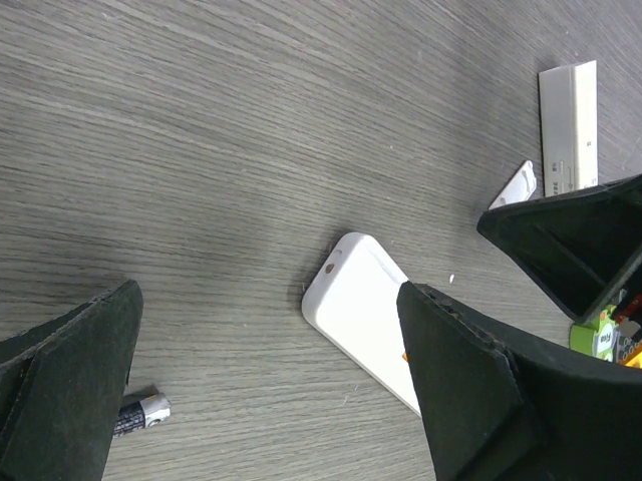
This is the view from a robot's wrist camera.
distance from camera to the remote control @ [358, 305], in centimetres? Approx. 19.7 centimetres.
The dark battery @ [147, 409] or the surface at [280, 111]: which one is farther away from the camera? The surface at [280, 111].
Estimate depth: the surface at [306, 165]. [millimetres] Approx. 192 millimetres.
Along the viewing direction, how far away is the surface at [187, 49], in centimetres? Approx. 15.2 centimetres.
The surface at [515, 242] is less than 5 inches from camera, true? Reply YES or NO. NO.
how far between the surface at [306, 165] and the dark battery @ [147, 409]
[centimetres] Approx. 11.7 centimetres.
